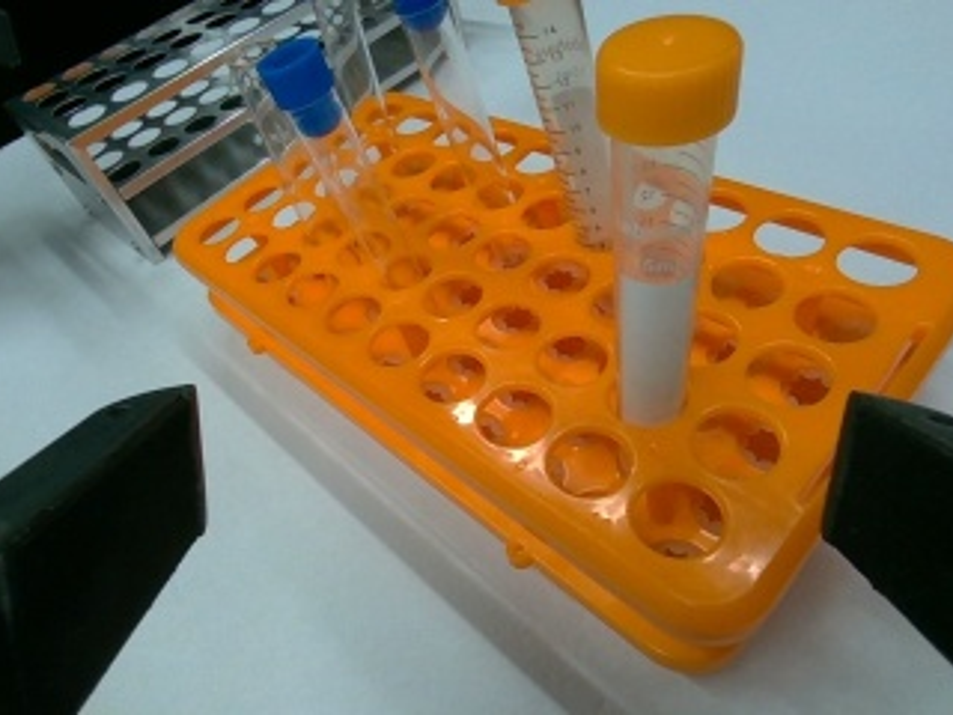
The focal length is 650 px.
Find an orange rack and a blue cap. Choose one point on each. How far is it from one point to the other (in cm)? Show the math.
Orange rack: pixel (662, 513), depth: about 14.1 cm
Blue cap: pixel (296, 72), depth: about 15.1 cm
Offset in the image plane: about 13.0 cm
Depth offset = 15.1 - 14.1 = 1.0 cm
Distance = sqrt(offset in the image plane^2 + depth offset^2) = sqrt(13.0^2 + 1.0^2) = 13.0 cm
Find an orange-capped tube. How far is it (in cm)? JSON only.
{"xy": [668, 61], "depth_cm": 9.2}
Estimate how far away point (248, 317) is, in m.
0.227
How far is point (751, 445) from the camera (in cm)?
14.7
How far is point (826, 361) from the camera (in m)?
0.149
